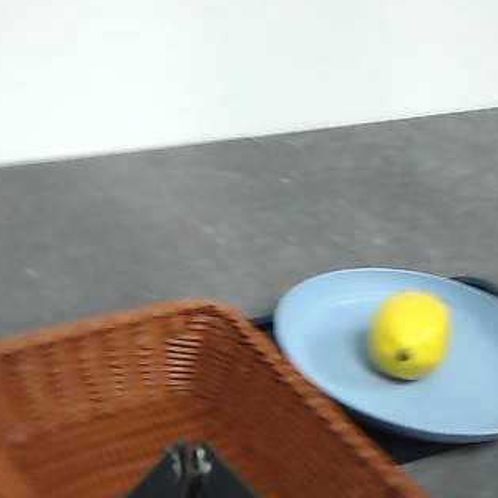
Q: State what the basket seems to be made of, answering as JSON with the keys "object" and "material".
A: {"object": "basket", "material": "woven wicker or wicker-like plastic"}
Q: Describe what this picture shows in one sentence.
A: A brown woven basket sits on a grey surface beside a light-blue plate holding a yellow lemon, with the dark tips of a gripper at the bottom edge.
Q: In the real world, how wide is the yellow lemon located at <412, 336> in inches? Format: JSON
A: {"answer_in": 2.1}
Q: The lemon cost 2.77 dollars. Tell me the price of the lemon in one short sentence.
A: The lemon cost 2.77 dollars.
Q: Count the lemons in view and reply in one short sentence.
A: There is one lemon.
